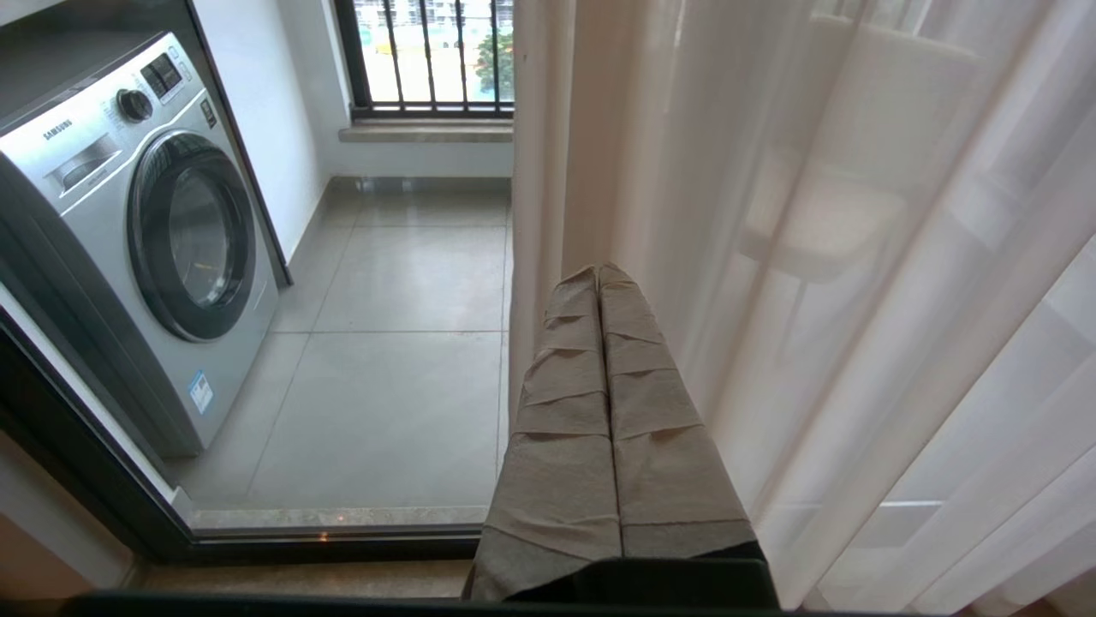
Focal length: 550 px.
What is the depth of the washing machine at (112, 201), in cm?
111.1
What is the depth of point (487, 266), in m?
1.812
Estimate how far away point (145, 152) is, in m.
1.041
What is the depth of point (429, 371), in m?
1.513
